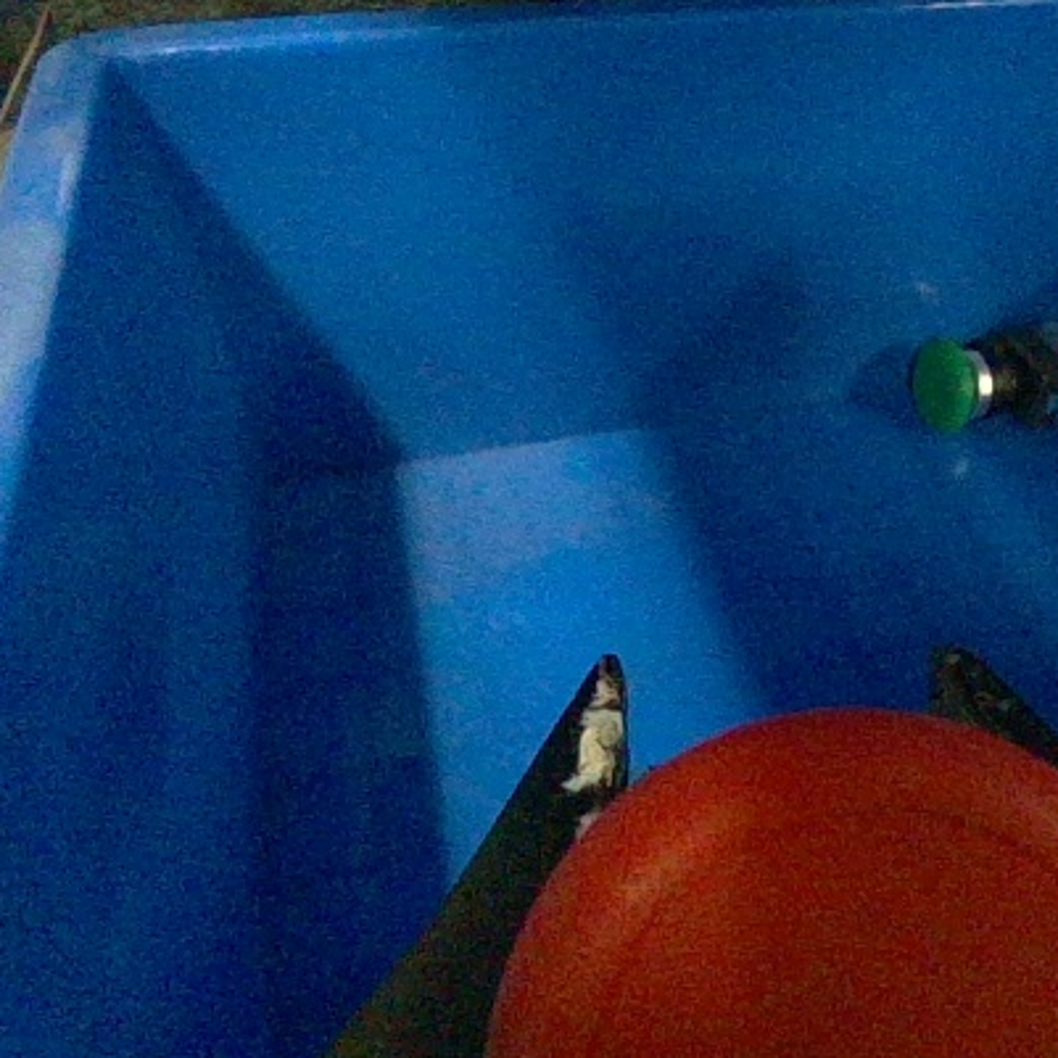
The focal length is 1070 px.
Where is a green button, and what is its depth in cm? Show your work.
Position in the image: (1009, 378)
Endpoints: (1010, 328), (1015, 418)
Apparent size = √((1015 - 1010)² + (418 - 328)²) = 90 px
Real size ≈ 3.7 cm
Depth = focal length × real size / apparent size = 1070 × 3.7 / 90 = 44.0 cm
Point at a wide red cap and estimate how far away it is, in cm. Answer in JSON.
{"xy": [877, 916], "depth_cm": 6.1}
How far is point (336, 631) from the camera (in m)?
0.35
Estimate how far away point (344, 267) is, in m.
0.34
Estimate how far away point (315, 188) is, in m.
0.32
